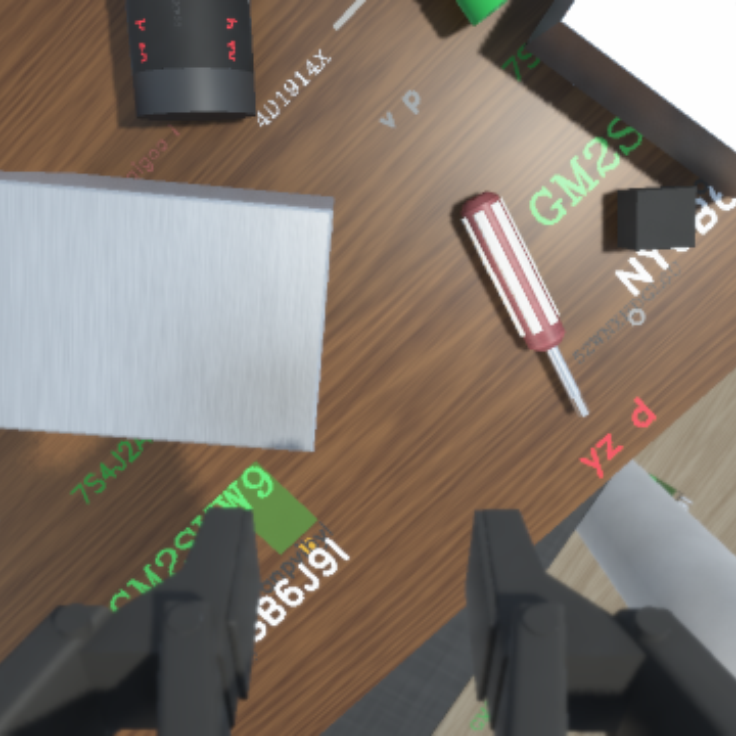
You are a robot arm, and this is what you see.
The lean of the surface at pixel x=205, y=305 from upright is 90 degrees.
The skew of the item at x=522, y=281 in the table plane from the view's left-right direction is 62 degrees.
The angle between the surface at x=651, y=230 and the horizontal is 0 degrees.
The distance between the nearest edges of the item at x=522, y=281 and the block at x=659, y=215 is 4 cm.
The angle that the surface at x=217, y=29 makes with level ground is 34 degrees.
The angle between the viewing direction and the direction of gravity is 13 degrees.
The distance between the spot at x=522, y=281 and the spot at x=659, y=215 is 6 cm.
